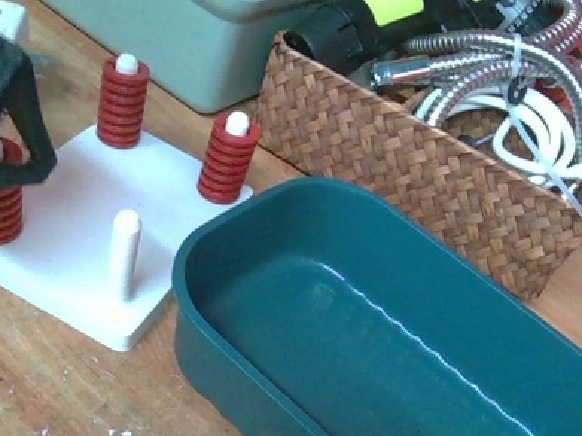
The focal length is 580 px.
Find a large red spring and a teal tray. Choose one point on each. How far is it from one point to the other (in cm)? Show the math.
Large red spring: at (124, 91), depth ~ 36.1 cm
Teal tray: at (332, 325), depth ~ 36.2 cm
Offset across the image ~ 19.6 cm
Depth offset = 36.2 - 36.1 = 0.1 cm
Distance = sqrt(offset across the image**2 + depth offset**2) = sqrt(19.6**2 + 0.1**2) = 19.6 cm
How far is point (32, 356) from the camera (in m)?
0.292
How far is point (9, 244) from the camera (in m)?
0.314
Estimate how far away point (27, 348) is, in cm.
29.4
